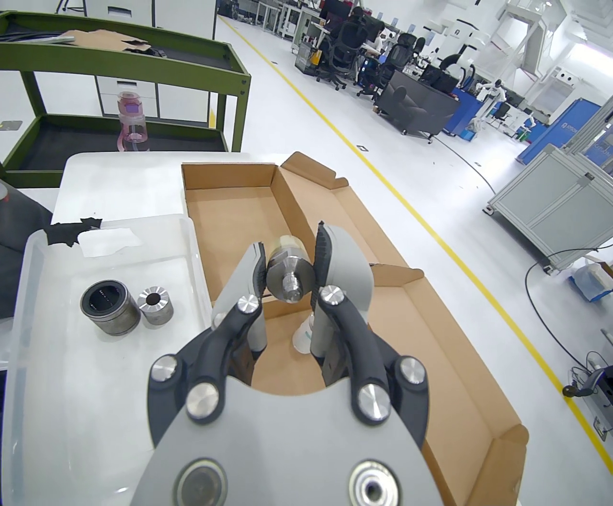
Query: Roughly how far is the point at (x=244, y=214) from the point at (x=196, y=26) in the actual scene? Report lengths in cm. No need to be exact.
Result: Around 166 cm.
Query: At what distance from the camera does the point at (x=143, y=41) appear? Report lengths in cm. No need to be exact.
Result: The depth is 66 cm.
Query: Which has more distance from the camera: the point at (x=244, y=214) or the point at (x=196, y=26)?
Result: The point at (x=196, y=26) is more distant.
Query: If you measured straight from the point at (x=388, y=95) to the point at (x=143, y=41) with a ruler, what would you get? Report lengths in cm. No need to be exact.
Result: roughly 375 cm
Query: For the point at (x=278, y=224) and the point at (x=124, y=353), how much farther from the camera is the first? Report lengths in cm. No need to be exact.
Result: The point at (x=278, y=224) sits 21 cm further back.
Query: Tell me which of the point at (x=388, y=95) and the point at (x=387, y=27) sits nearer to the lens.
Result: Looks like the point at (x=388, y=95).
